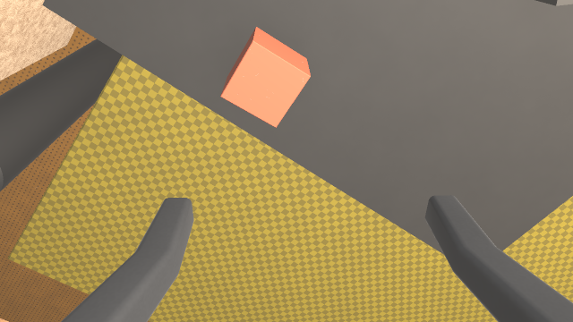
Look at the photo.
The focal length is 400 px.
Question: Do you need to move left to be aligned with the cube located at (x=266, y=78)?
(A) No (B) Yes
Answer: B

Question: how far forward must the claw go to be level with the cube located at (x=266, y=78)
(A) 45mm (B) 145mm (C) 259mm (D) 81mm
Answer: C

